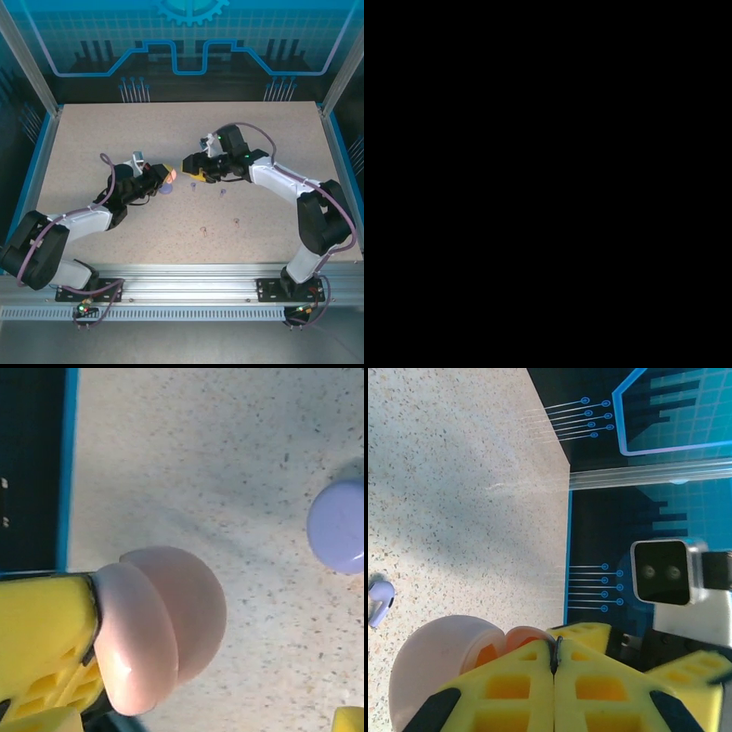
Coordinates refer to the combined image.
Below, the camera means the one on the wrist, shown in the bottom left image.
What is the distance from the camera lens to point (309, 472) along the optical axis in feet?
0.835

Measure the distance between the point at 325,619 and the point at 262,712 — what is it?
3.61 inches

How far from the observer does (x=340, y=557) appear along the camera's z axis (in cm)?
21.4

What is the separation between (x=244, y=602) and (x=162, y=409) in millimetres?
199

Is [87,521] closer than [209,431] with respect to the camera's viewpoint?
No

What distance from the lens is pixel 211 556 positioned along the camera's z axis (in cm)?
33.8

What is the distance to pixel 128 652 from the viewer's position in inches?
4.45

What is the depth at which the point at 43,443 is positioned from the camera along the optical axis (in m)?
0.650

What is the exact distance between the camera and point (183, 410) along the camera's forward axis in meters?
0.365

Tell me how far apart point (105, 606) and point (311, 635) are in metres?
0.176

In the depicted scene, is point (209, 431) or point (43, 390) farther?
point (43, 390)

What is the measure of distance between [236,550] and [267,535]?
0.109 feet

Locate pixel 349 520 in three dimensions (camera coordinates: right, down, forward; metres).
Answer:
(0.083, -0.015, 0.208)

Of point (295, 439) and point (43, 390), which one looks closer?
point (295, 439)

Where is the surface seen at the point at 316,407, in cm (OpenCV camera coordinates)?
(7.9, -8.3, 24.9)

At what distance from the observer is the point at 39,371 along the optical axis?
618mm

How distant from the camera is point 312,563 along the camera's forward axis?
0.833ft
